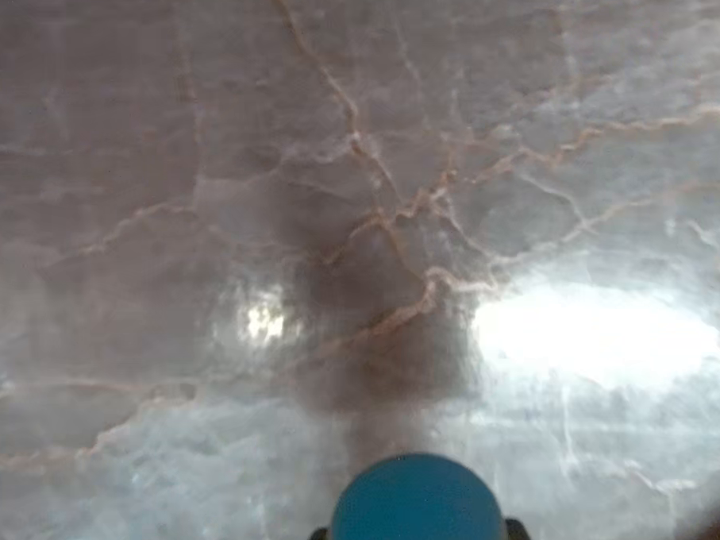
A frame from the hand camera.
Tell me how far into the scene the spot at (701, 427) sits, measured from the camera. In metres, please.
Approximately 0.115 m
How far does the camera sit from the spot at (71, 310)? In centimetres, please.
Approximately 11.0 cm
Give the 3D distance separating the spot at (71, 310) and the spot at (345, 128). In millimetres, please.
Approximately 63 mm
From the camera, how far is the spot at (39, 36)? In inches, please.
Approximately 3.5 in
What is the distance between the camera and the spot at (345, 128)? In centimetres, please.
Approximately 9.3 cm
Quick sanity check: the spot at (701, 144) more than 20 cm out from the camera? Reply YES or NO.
NO
